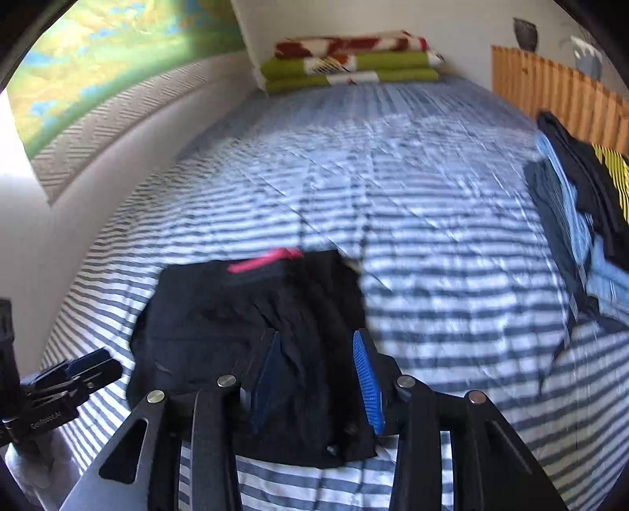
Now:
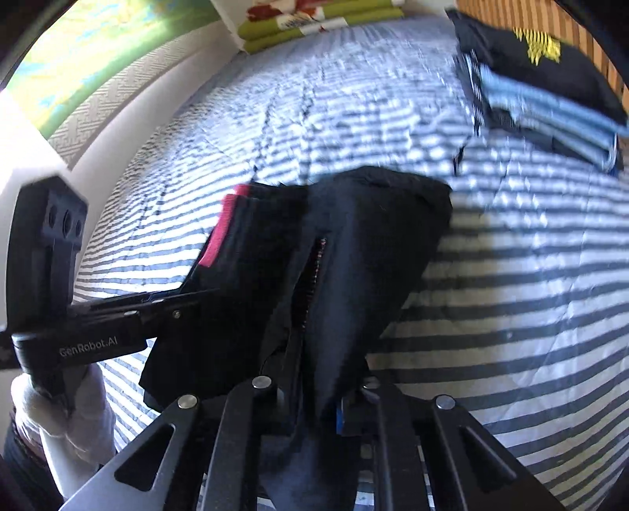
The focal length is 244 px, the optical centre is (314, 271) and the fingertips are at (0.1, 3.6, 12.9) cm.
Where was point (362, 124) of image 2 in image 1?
[446, 295]
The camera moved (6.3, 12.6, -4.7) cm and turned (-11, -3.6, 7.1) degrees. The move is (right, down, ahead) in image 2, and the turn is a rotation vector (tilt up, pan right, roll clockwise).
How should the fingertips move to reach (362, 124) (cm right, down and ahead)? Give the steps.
In image 1: (446, 295)
Lens distortion: too large to triangulate
Depth ~ 26.2 cm
Right of the camera ~ 6.0 cm
Down from the camera ~ -18.5 cm
Offset = (right, down, depth) - fingertips = (6.0, -18.5, 26.2) - (0.1, 3.6, 12.9) = (5.9, -22.1, 13.3) cm
Would the fingertips close on that exact spot? no
